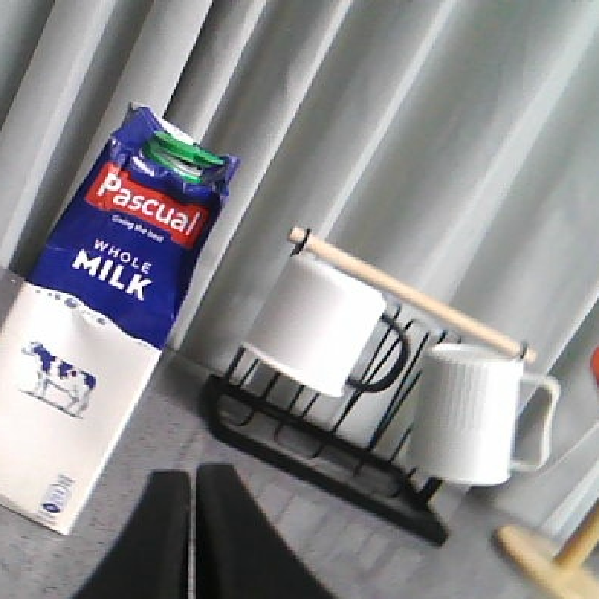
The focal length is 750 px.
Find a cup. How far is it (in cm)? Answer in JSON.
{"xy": [460, 443], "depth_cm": 60.7}
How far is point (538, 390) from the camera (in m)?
0.610
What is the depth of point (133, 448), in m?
0.516
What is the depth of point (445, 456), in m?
0.613
